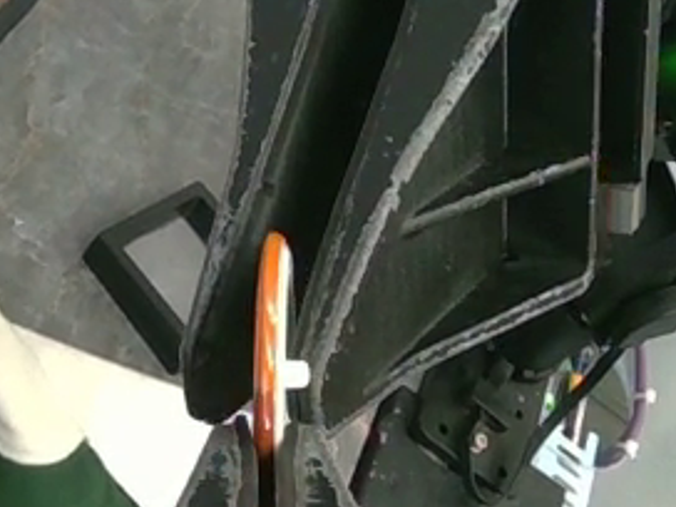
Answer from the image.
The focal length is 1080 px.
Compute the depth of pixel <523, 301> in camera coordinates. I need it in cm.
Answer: about 19.8 centimeters
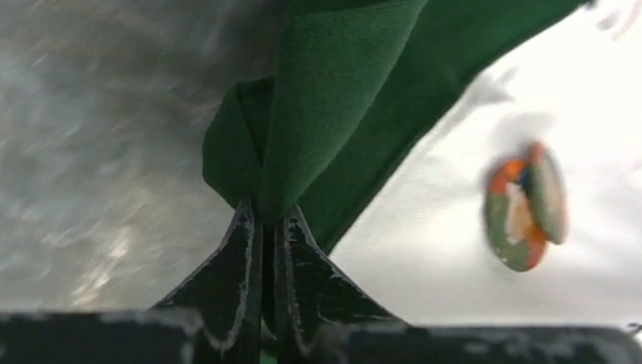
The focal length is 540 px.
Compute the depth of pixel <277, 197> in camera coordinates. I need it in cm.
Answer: about 14.0 centimeters
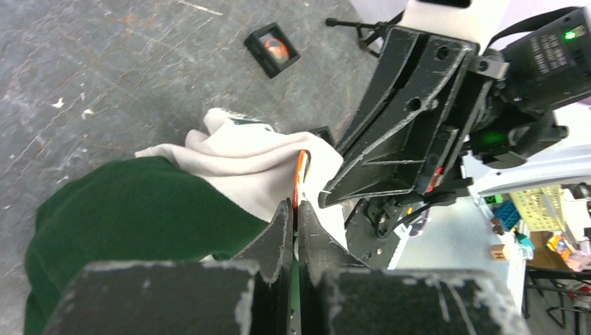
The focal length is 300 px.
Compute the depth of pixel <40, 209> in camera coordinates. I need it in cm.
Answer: about 26.8 centimeters
